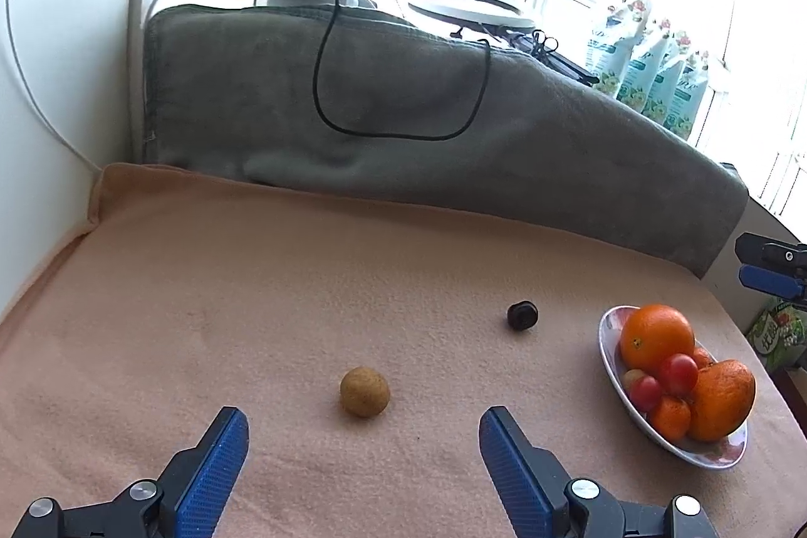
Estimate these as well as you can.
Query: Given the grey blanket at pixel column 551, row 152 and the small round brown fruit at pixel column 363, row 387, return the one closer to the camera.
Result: The small round brown fruit
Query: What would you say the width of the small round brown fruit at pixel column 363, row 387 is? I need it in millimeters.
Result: Around 28 millimeters
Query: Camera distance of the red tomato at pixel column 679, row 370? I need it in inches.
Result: Around 8.0 inches
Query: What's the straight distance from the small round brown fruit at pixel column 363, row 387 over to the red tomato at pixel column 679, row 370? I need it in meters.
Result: Around 0.224 meters
